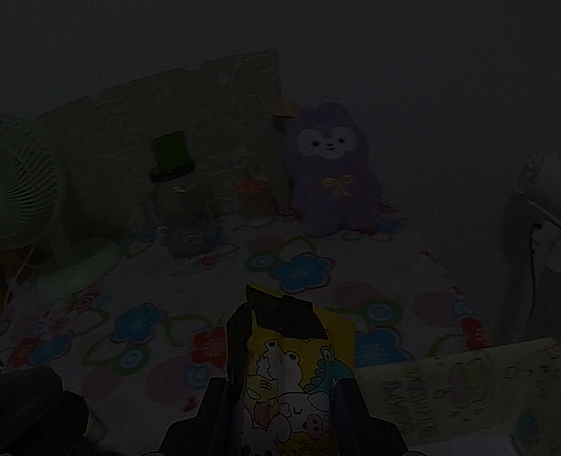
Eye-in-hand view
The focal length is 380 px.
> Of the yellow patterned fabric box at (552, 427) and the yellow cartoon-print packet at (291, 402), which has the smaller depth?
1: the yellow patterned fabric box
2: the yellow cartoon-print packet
2
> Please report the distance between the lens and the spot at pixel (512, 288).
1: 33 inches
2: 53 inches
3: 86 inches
1
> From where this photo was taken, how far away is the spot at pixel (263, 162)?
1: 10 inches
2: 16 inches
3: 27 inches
3
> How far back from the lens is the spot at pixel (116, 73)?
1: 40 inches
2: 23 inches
2
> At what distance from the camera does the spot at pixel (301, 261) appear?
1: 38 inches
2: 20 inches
2
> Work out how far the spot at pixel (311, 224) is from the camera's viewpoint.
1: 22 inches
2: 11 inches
1
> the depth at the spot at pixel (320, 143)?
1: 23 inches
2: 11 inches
1
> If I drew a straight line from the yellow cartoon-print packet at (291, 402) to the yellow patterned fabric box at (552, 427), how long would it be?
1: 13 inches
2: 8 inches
2
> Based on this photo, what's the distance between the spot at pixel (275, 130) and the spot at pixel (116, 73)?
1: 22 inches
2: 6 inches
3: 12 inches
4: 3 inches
3
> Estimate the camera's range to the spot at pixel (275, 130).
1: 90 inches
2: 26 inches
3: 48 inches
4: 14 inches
2
